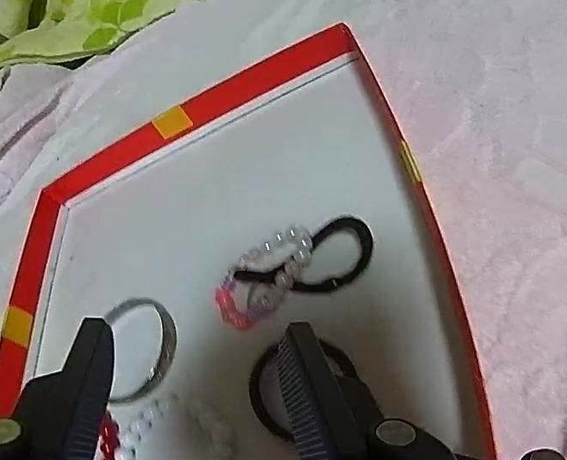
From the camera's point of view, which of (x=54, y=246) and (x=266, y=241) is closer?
(x=266, y=241)

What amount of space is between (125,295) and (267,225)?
9.9cm

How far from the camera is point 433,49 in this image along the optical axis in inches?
12.15

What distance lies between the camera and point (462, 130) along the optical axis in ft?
0.87

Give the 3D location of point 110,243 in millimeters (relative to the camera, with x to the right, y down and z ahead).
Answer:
(-117, 10, 345)

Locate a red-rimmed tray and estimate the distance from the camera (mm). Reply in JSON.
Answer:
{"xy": [25, 275], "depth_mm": 342}

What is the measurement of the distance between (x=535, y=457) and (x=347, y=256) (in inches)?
6.86

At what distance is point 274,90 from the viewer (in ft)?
1.12

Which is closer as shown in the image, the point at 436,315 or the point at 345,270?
the point at 436,315

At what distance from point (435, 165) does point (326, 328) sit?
0.329 feet

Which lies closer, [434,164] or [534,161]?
[534,161]

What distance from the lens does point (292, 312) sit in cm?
24.7

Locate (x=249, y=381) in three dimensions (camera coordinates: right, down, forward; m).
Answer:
(-0.014, 0.070, 0.236)

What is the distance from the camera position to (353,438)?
0.273 feet

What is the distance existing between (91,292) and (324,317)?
16.8 centimetres

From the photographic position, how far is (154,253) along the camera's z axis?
0.32 m

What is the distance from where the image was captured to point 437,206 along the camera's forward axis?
250 mm

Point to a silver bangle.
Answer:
(149, 346)

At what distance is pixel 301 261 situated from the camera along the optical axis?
9.93 inches

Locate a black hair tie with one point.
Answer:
(295,267)
